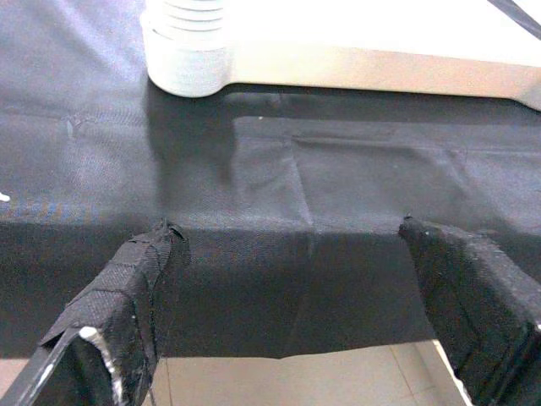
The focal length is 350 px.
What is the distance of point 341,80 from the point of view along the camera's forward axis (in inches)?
11.76

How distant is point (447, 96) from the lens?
0.34m

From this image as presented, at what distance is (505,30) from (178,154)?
0.35m

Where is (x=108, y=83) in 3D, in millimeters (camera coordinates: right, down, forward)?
(-124, -90, 256)

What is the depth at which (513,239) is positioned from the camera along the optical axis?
233 mm

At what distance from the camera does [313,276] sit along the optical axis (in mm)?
212

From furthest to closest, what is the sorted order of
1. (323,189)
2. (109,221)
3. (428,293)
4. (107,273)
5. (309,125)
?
(309,125)
(323,189)
(109,221)
(428,293)
(107,273)

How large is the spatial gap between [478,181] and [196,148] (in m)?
0.21

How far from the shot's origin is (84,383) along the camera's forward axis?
0.196ft

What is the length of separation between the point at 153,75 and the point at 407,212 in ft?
0.69

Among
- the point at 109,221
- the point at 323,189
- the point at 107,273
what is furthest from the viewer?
the point at 323,189

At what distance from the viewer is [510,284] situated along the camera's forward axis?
6.6 centimetres

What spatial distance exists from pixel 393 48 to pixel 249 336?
0.26m

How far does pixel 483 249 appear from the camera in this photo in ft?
0.25

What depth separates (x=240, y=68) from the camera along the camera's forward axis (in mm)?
269

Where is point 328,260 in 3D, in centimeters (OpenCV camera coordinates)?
(3.4, 3.6, 20.8)

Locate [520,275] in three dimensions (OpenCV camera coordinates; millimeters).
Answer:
(51, 15, 69)

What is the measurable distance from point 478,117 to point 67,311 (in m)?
0.37

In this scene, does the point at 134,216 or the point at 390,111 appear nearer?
the point at 134,216

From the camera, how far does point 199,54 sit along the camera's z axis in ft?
0.76

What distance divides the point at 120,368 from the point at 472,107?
1.221 feet

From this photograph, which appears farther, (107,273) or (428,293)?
(428,293)
